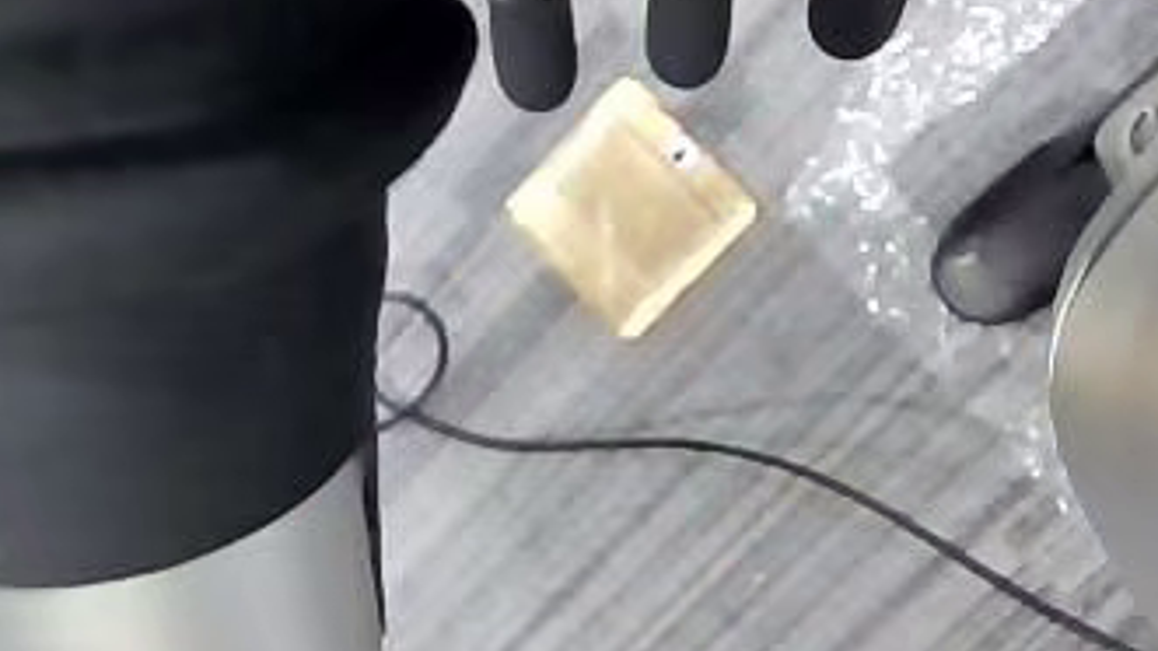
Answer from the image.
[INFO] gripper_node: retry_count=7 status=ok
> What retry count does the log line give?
7
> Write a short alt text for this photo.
Yellowish square on a streaky grey surface
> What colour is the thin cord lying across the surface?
Black
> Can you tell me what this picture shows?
A close view from above shows a pale yellow square object on a streaky grey surface, with a thin dark cord, some shiny clear material, dark rounded fingertip-like shapes and large black and metallic parts at the edges.
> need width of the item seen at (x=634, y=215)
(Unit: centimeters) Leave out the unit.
11.2
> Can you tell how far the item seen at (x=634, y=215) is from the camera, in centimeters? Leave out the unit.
61.0
